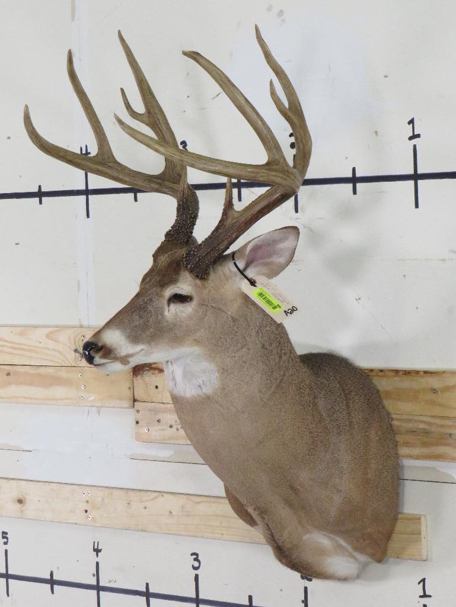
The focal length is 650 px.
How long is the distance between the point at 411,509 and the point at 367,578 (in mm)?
303

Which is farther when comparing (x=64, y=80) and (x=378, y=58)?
(x=64, y=80)

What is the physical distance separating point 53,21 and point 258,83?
0.92m

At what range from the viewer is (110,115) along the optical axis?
2.53 m

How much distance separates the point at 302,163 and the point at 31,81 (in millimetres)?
1433

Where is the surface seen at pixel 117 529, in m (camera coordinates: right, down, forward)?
(-0.45, 0.92, 2.63)

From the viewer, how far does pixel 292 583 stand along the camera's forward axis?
238 centimetres

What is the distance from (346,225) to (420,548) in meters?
1.11

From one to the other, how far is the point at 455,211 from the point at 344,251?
386mm

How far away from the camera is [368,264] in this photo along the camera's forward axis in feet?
7.28

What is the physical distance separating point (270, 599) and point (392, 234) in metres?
1.41

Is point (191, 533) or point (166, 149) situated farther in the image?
point (191, 533)

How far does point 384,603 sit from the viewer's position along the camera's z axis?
225 centimetres

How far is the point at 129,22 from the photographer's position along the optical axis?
2473 millimetres

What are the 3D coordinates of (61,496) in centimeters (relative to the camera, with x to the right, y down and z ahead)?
(-68, 79, 264)

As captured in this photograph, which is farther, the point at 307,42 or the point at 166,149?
the point at 307,42

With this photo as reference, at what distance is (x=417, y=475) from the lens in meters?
2.19

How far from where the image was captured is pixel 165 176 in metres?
2.04

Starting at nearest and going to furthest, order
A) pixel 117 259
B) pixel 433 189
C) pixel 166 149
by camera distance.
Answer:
pixel 166 149
pixel 433 189
pixel 117 259

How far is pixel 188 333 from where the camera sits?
174cm

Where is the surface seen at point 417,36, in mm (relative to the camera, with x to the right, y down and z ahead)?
(613, -864, 2092)

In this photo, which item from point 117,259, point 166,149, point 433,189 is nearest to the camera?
point 166,149

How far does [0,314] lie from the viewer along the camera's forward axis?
9.12 ft
